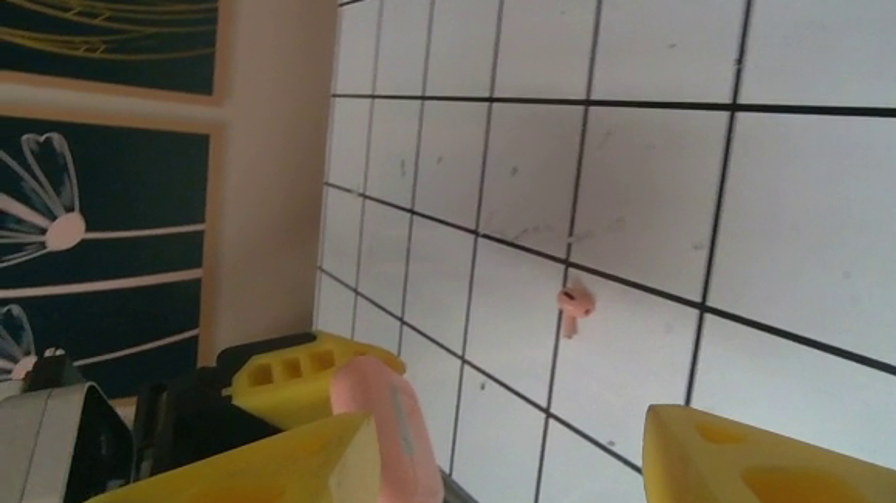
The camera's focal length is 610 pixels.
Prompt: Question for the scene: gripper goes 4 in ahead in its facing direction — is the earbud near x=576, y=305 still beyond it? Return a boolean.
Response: true

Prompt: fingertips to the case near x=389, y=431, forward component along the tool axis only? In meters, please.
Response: about 0.081 m

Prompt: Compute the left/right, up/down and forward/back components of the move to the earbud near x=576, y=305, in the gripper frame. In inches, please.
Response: 1.8 in to the right, 5.5 in down, 9.3 in forward

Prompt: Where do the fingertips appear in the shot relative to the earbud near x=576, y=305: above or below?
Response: below

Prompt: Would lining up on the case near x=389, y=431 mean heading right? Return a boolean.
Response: false

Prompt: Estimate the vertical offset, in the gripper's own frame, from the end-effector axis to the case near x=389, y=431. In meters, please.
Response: 0.083 m down

